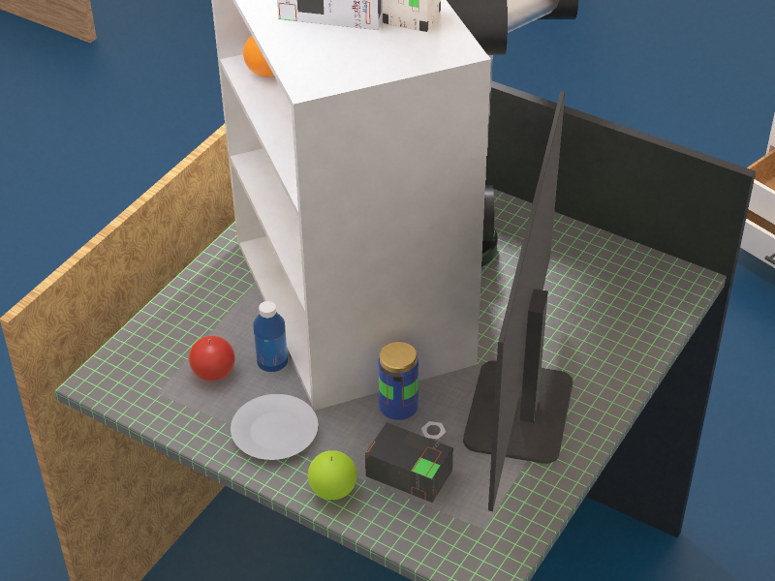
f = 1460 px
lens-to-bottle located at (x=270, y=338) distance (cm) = 264
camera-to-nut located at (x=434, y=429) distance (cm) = 258
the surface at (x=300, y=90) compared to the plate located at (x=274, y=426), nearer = surface at (x=300, y=90)
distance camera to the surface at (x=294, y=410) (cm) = 261
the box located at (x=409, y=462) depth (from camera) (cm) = 246
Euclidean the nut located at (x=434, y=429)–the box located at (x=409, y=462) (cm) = 14
